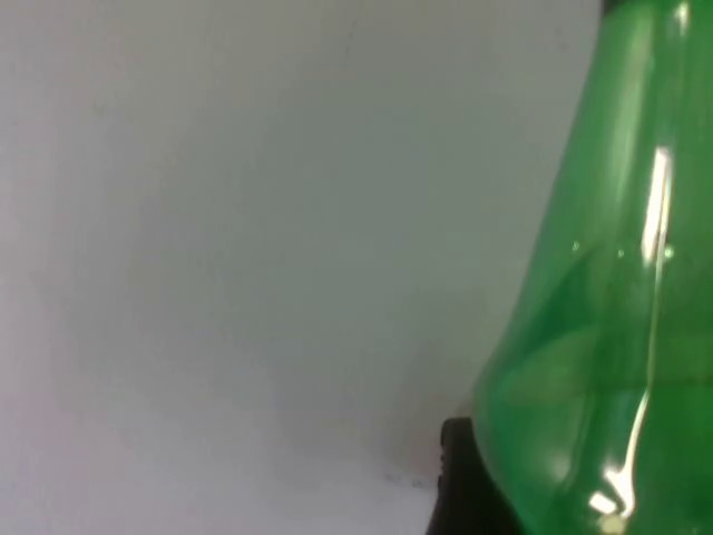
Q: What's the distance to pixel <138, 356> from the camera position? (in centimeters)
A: 12.3cm.
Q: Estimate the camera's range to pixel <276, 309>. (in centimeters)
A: 12.1cm.
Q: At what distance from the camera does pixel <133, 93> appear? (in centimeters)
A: 11.1cm.
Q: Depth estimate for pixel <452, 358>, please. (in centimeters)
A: 12.3cm.
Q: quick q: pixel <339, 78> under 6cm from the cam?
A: No.
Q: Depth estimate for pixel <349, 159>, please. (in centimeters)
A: 11.5cm.
